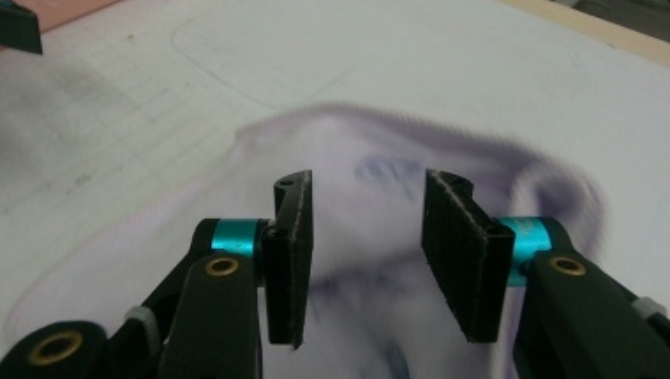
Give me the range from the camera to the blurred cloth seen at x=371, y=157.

The camera is 23.2 cm from the blurred cloth seen at x=371, y=157.

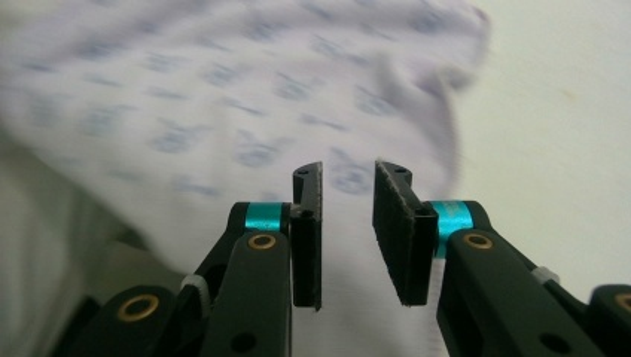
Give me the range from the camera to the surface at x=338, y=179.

The camera is 16.7 cm from the surface at x=338, y=179.

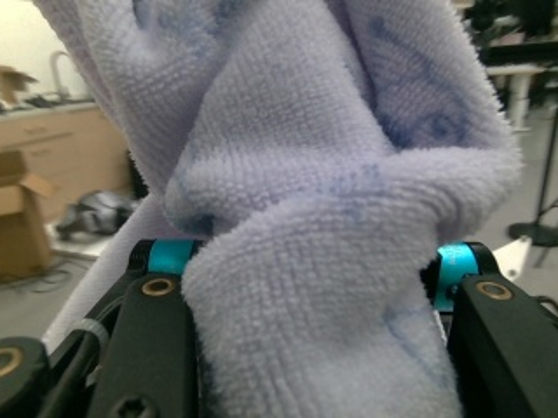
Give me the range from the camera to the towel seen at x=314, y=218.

The camera is 6.2 cm from the towel seen at x=314, y=218.

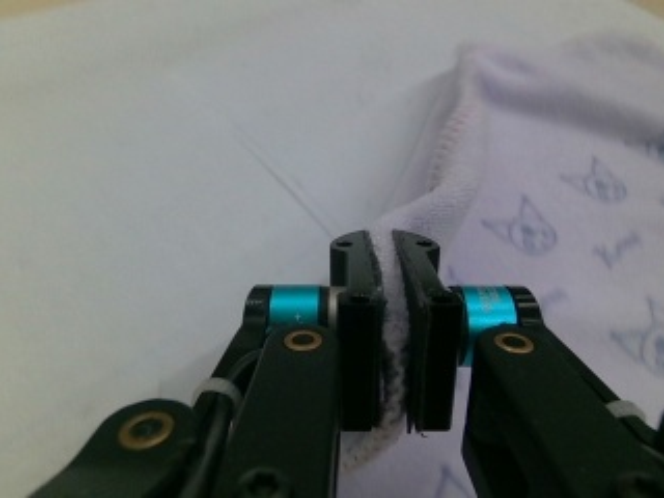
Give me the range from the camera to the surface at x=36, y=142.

The camera is 18.3 cm from the surface at x=36, y=142.

